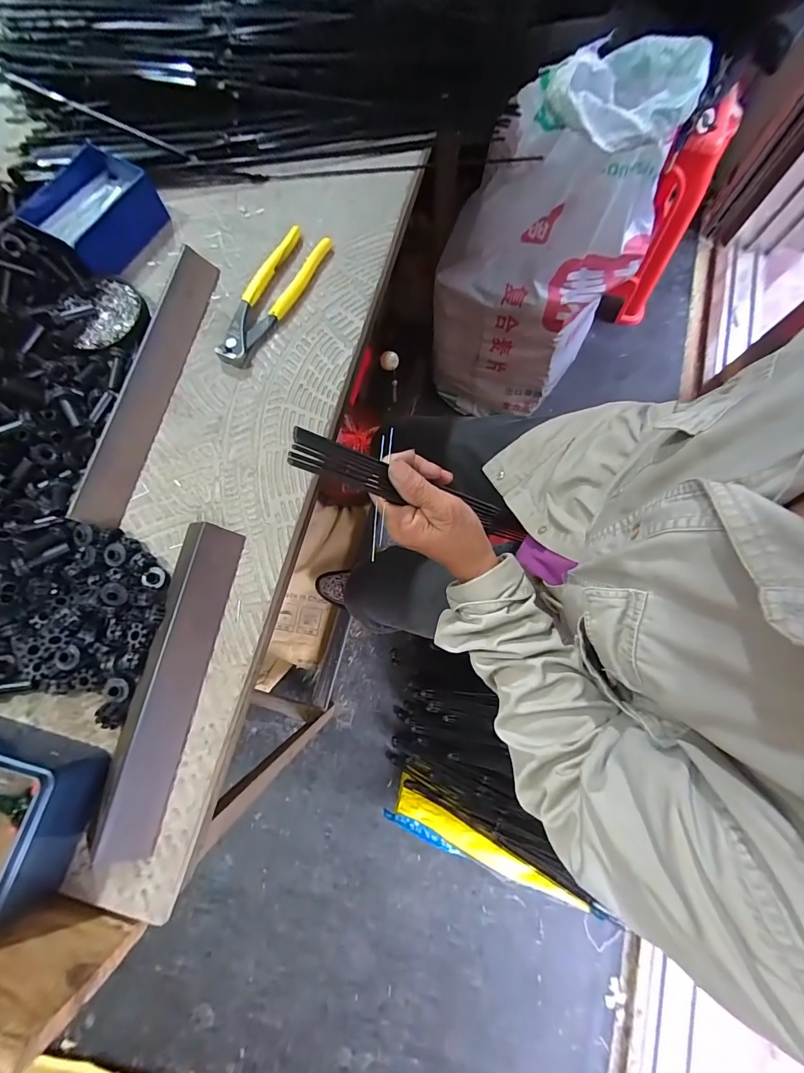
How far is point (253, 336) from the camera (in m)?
0.399
